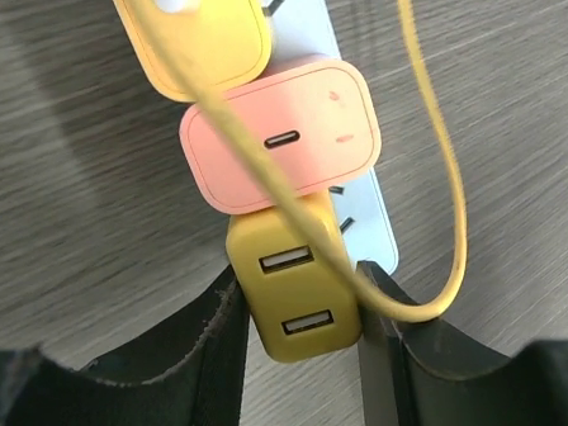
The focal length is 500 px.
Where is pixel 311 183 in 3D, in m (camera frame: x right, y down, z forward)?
(0.007, -0.007, 0.119)

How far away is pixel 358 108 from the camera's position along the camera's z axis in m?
0.113

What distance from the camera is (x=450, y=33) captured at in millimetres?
222

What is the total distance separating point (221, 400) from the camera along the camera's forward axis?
95mm

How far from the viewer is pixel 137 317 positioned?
0.169 metres

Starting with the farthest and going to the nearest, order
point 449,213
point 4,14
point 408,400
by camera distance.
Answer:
1. point 449,213
2. point 4,14
3. point 408,400

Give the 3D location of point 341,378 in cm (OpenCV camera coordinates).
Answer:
(2.5, 7.2, 21.5)

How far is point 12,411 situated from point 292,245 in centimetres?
8.8

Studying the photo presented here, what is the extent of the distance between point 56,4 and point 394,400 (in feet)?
0.457

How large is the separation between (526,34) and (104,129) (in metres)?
0.213

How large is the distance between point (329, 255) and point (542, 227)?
209 millimetres

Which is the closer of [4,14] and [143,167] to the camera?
[4,14]

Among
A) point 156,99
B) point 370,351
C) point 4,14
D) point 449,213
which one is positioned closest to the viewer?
point 370,351

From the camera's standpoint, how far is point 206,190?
0.404 ft

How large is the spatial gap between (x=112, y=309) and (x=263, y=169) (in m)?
0.083

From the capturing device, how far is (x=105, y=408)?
47 millimetres

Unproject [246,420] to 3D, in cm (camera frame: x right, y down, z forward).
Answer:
(-1.4, 8.0, 19.4)

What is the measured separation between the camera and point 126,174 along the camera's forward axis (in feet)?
0.530

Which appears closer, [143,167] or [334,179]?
[334,179]

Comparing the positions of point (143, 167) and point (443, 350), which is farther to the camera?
point (143, 167)

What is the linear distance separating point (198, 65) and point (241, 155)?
0.022 meters

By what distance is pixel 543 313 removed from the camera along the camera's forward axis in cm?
28.5

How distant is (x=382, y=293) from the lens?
0.114 metres
